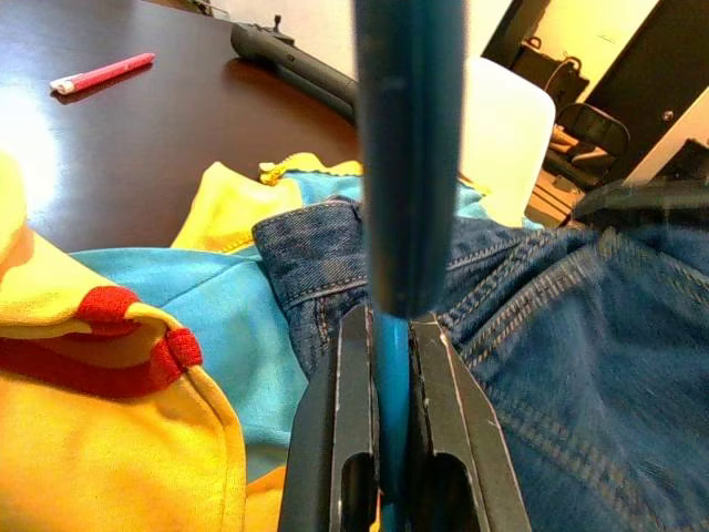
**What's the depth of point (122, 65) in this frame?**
I'd estimate 0.368 m.

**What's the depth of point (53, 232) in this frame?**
I'd estimate 0.210 m.

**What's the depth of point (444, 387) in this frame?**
I'd estimate 0.075 m.

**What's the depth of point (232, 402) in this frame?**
I'd estimate 0.172 m.

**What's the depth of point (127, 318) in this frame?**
I'd estimate 0.149 m.

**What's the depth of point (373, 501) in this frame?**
I'd estimate 0.067 m.

